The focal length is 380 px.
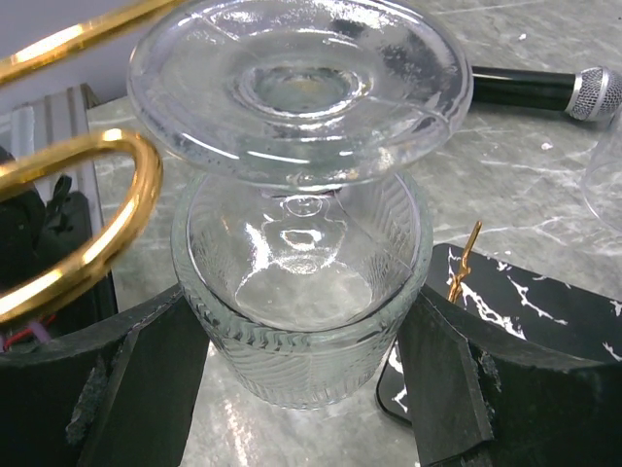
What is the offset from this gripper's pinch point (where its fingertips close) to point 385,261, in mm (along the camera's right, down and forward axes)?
(24, -10, -42)

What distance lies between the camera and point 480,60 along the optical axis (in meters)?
0.457

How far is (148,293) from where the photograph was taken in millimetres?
335

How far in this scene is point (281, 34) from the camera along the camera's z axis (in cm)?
8.9

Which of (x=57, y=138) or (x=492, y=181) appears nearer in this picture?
(x=492, y=181)

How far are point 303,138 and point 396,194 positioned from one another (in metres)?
0.045

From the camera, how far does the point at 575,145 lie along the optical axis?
375mm

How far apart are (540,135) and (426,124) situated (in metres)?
0.379

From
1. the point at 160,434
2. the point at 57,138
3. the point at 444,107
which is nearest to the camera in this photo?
the point at 444,107

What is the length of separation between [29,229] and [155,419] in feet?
0.772

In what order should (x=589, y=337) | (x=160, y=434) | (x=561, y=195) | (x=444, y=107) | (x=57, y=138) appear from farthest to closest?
1. (x=57, y=138)
2. (x=561, y=195)
3. (x=589, y=337)
4. (x=160, y=434)
5. (x=444, y=107)

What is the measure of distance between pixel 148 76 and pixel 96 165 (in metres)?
0.412

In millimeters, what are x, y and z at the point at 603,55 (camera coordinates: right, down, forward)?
(332, -204, 440)

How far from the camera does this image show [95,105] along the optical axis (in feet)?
1.626

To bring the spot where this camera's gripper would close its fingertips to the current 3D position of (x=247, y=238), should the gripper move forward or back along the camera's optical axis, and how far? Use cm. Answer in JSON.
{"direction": "back", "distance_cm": 3.9}

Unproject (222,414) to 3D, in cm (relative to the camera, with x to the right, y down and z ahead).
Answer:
(-7.0, 13.3, 27.5)

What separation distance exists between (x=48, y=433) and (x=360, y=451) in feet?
0.774

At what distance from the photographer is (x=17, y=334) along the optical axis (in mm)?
311

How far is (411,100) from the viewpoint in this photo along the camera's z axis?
3.11 inches

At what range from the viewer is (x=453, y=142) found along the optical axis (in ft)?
1.288

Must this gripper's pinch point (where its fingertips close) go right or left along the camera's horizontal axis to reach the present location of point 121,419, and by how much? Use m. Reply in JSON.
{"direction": "left", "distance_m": 0.036}

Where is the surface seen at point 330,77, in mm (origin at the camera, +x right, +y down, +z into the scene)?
(3, -34, 85)

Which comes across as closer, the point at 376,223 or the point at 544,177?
the point at 376,223

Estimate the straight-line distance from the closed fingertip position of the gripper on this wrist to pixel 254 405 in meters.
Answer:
0.171

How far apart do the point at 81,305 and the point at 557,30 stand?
0.612 m

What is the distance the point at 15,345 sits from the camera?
1.016ft

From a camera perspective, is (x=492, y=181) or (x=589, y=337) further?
(x=492, y=181)
